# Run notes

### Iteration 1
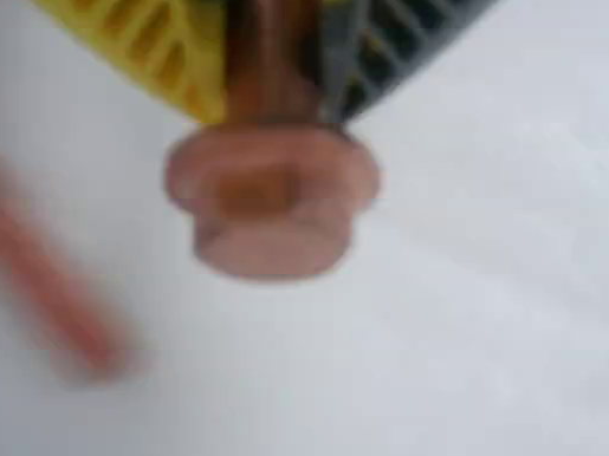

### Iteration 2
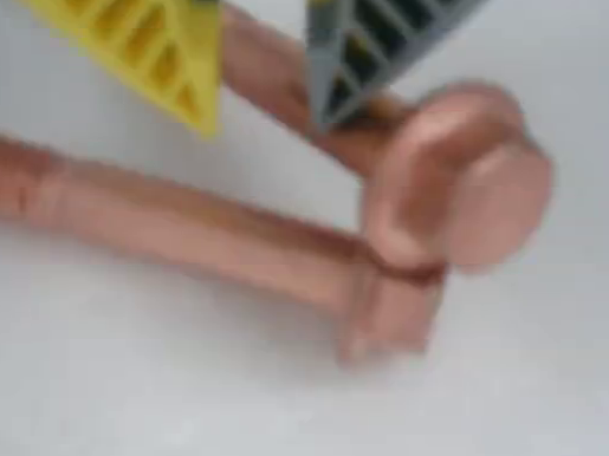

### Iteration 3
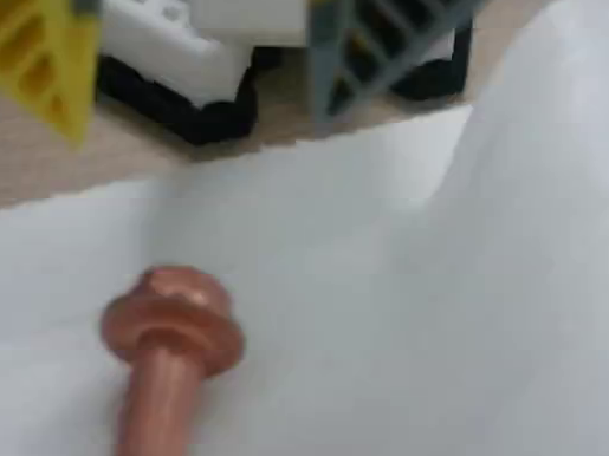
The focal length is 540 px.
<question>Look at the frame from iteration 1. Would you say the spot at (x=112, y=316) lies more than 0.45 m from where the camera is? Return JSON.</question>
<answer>{"answer": false}</answer>
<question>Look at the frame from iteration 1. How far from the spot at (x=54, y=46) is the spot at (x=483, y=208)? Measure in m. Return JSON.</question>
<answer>{"answer_m": 0.155}</answer>
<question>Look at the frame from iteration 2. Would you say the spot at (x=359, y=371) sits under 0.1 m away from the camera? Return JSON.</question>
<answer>{"answer": false}</answer>
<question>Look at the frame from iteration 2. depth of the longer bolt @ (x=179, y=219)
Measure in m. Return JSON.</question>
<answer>{"answer_m": 0.125}</answer>
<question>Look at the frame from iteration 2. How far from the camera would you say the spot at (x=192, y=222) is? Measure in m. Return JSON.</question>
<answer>{"answer_m": 0.125}</answer>
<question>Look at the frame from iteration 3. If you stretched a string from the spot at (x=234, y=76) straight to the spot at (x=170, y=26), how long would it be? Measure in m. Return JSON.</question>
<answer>{"answer_m": 0.022}</answer>
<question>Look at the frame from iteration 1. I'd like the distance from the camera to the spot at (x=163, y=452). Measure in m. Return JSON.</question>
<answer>{"answer_m": 0.200}</answer>
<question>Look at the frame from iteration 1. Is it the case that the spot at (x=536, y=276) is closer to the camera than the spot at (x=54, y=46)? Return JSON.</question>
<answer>{"answer": false}</answer>
